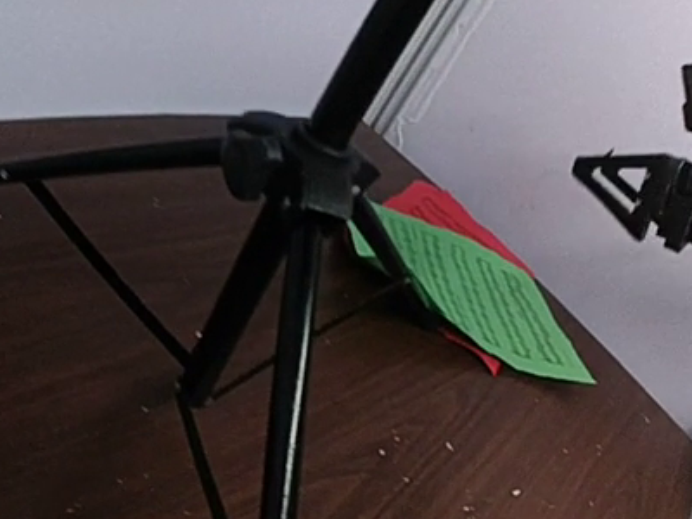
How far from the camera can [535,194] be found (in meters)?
0.81

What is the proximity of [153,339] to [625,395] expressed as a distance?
1.816 ft

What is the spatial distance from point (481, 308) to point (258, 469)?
1.186ft

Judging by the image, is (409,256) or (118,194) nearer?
(118,194)

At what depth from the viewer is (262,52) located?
2.158 ft

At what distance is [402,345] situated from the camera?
1.640 ft

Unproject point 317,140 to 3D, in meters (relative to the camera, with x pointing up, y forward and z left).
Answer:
(0.046, 0.221, 0.011)

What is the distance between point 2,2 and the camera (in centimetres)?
39.9

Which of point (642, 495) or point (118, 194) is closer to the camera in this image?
point (118, 194)

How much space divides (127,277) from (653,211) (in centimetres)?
38.1

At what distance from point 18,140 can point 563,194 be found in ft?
2.23

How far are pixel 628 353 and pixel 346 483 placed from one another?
561 mm

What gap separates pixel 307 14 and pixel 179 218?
332mm

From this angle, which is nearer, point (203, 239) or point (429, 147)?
point (203, 239)

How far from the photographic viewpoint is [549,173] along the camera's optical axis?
2.601 ft

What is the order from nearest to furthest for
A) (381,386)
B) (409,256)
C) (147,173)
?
(381,386) → (147,173) → (409,256)

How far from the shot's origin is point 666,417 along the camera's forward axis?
0.66 meters

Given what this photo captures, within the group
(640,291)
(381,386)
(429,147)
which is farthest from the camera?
(429,147)

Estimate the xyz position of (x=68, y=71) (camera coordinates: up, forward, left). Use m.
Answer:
(0.182, 0.493, 0.262)

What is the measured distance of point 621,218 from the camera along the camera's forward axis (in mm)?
398

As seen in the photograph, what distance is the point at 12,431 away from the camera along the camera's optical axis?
26.8 centimetres

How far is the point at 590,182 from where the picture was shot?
0.42 metres

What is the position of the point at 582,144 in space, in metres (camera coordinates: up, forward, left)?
(0.164, 0.755, -0.326)
